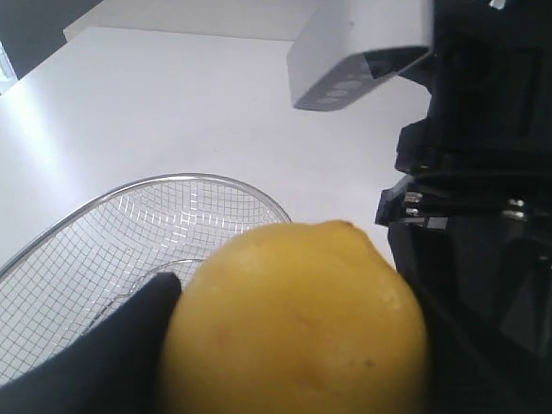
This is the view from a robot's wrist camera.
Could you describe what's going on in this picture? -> A yellow-orange, rounded object is very close to the camera, with dark gripper parts around it. Behind it, a wire mesh basket sits on a pale surface, and part of a black and light grey machine stands at the right.
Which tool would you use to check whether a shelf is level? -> A spirit level
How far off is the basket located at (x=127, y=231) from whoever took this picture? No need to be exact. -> The basket located at (x=127, y=231) sits about 37 cm away.
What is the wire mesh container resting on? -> A pale, smooth tabletop
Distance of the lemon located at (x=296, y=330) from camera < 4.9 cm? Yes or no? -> no
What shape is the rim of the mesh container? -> Its rim is round and curved, like a circle seen at an angle.
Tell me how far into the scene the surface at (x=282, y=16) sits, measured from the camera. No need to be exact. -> About 80 cm.
